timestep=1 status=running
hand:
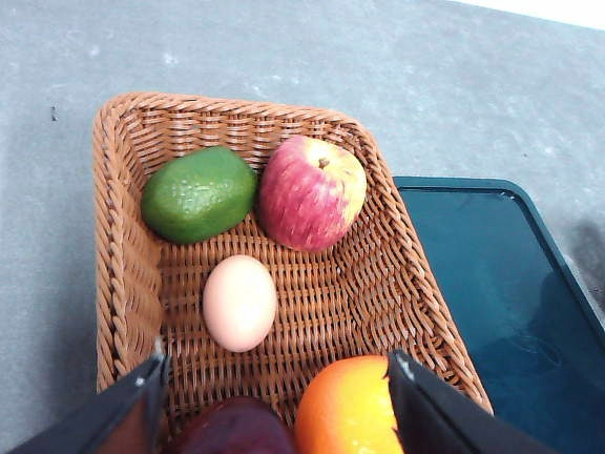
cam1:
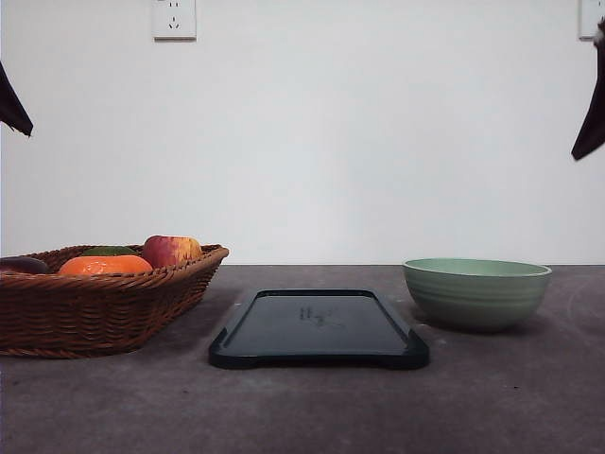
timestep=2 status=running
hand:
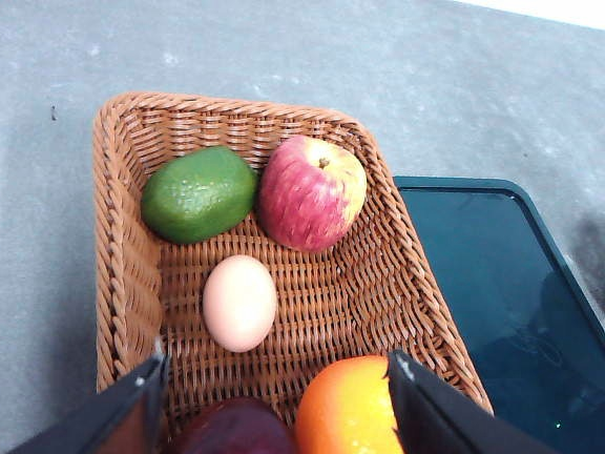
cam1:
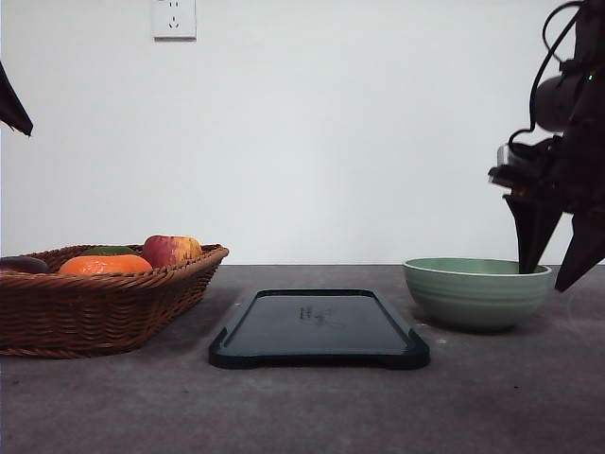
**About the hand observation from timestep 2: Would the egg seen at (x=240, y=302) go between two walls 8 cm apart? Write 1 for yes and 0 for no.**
1

